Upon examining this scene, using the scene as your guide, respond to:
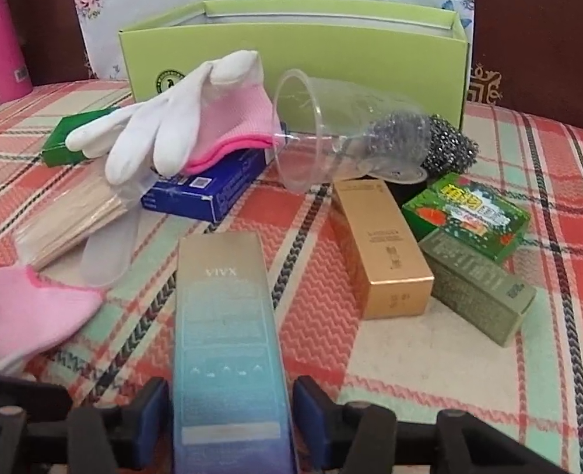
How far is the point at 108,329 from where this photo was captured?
7.27 inches

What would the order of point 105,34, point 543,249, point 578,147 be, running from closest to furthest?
point 543,249
point 578,147
point 105,34

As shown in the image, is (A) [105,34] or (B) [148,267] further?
(A) [105,34]

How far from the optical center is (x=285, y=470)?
10.6 cm

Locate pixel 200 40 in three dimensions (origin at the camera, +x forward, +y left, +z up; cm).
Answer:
(30.9, 6.5, 15.5)

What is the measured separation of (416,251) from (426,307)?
0.091 ft

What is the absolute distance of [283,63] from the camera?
0.995 feet

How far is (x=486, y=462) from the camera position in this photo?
0.247 ft

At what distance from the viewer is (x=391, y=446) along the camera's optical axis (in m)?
0.08

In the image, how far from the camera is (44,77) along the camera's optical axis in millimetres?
570

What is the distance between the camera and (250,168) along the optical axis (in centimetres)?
27.3

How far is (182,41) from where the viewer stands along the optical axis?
313 millimetres

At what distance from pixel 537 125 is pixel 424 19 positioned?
14.8cm

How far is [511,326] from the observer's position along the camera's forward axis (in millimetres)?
173

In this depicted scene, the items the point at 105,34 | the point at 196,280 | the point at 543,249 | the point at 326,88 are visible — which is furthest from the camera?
the point at 105,34

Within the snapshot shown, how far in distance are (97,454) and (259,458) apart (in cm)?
5.5

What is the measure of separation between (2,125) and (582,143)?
628mm

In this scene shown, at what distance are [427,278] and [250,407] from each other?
10.0cm

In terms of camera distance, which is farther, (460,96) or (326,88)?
(460,96)

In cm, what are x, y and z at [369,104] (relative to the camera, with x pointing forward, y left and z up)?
(21.9, -4.2, 6.9)

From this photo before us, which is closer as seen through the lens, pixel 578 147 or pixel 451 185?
pixel 451 185

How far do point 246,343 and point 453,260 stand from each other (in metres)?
0.11

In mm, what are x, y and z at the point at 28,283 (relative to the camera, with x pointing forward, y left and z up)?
(187, 130, -21)
